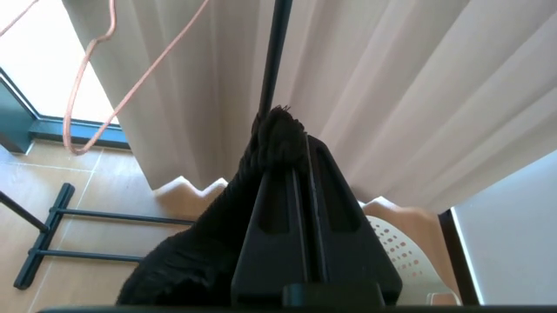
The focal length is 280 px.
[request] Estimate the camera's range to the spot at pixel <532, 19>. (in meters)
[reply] 0.559 m.
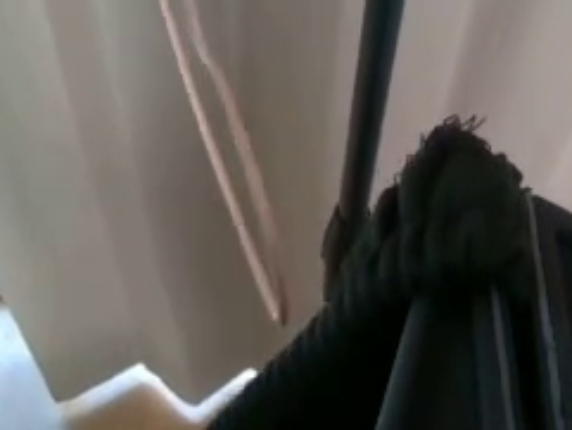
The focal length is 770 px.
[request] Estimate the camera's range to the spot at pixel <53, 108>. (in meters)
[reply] 0.877 m.
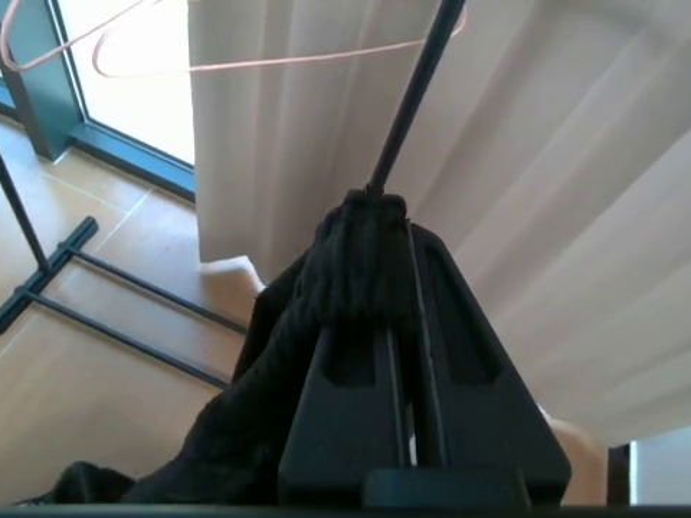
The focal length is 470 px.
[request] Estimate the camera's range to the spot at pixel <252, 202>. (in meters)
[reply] 1.202 m.
